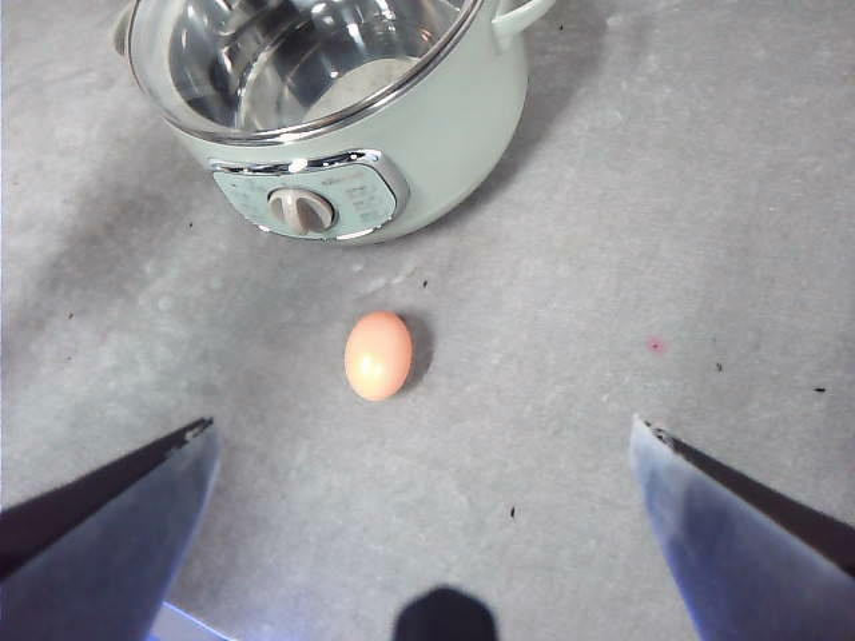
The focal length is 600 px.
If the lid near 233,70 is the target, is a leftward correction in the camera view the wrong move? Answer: no
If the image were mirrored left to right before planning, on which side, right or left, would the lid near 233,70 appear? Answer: right
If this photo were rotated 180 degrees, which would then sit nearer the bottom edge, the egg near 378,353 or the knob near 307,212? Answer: the knob
